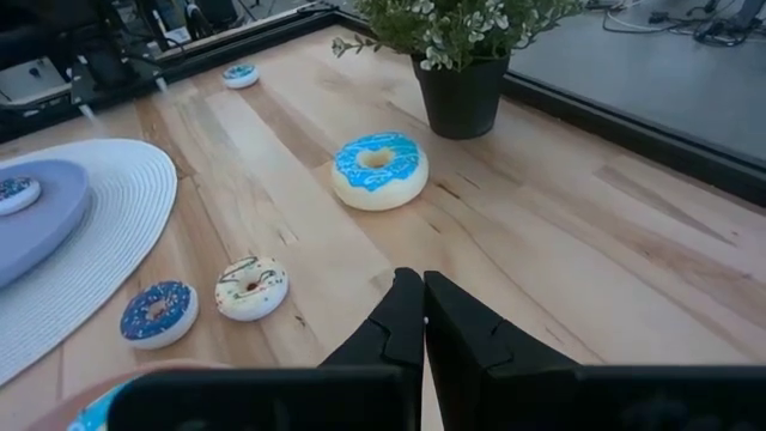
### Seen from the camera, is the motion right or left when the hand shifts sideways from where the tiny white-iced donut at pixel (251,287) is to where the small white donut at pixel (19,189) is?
left

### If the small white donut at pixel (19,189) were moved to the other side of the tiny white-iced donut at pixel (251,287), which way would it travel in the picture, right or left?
right

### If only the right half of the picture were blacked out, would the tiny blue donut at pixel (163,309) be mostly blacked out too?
no

